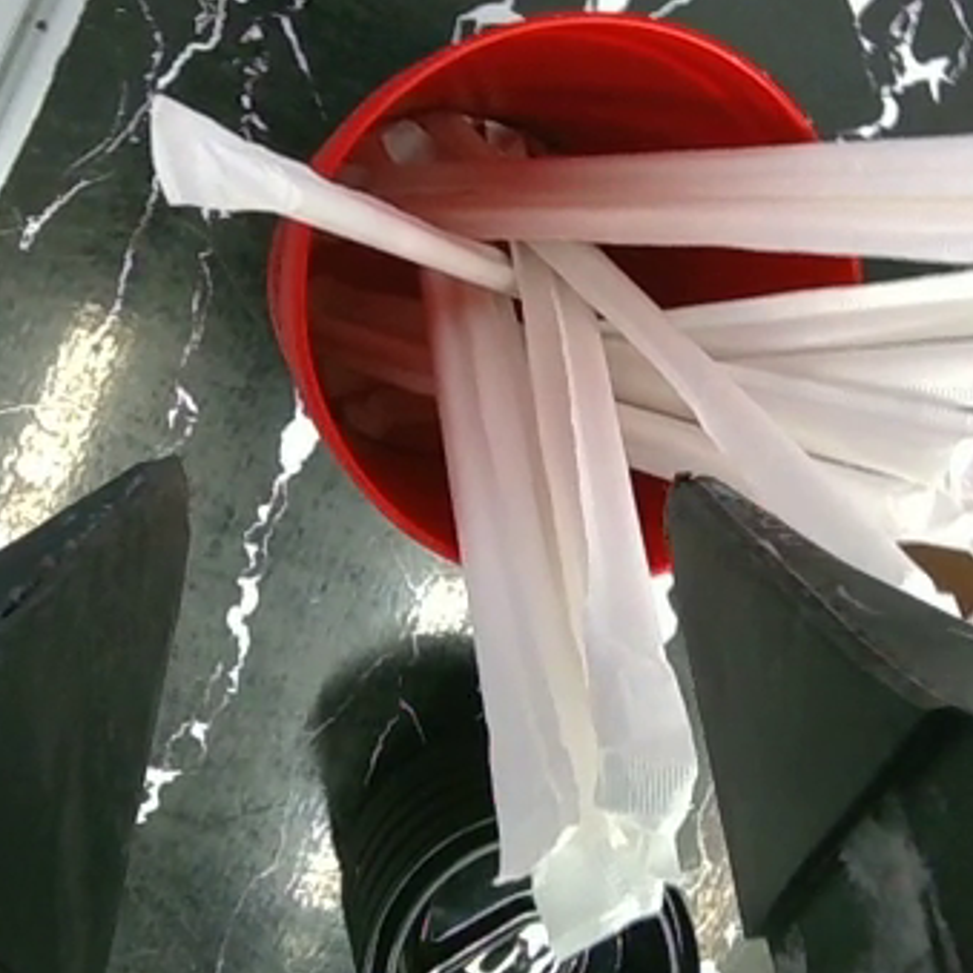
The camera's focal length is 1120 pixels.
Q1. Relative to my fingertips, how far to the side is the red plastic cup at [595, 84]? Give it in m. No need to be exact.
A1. right 0.03 m

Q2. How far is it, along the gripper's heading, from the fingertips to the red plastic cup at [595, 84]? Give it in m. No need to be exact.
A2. 0.12 m

